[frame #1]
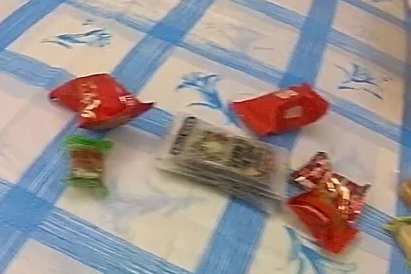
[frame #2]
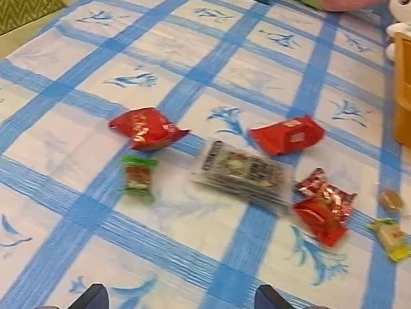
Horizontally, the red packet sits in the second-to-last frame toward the right.
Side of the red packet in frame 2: right.
